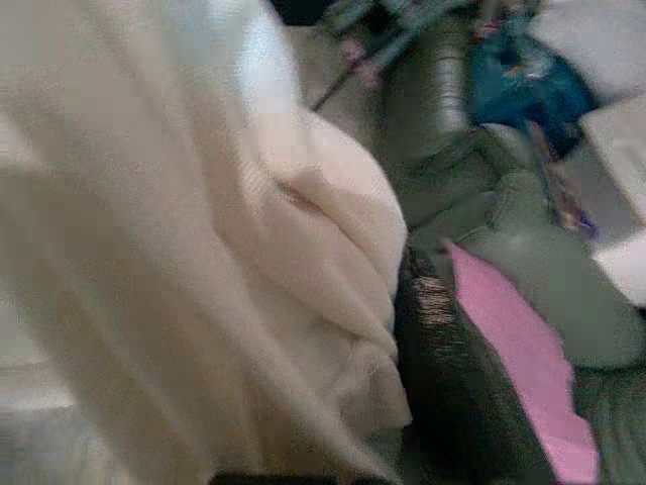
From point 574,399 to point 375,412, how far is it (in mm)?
1063

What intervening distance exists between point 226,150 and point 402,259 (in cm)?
3.8

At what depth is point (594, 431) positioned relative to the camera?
0.853 metres

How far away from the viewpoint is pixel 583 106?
3.024ft

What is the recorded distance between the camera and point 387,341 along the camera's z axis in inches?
2.50

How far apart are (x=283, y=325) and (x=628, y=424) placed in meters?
1.063

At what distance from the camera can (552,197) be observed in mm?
866

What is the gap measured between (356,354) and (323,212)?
2.4cm

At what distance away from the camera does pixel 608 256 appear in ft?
2.855

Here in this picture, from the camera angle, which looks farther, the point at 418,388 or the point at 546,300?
the point at 546,300

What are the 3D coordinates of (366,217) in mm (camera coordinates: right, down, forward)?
(8, -4, 75)

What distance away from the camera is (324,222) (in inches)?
2.71

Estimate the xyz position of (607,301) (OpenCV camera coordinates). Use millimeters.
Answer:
(652, 147, 934)

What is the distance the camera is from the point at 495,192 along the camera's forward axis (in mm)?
830

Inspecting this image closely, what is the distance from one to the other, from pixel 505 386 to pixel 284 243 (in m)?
0.044

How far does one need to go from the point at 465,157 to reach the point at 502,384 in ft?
3.203

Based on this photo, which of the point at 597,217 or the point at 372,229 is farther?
the point at 597,217

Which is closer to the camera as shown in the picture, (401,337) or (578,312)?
(401,337)

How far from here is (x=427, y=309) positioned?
65mm

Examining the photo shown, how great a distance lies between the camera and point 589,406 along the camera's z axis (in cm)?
88.1

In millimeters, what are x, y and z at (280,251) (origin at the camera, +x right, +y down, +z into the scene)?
(-7, 2, 63)
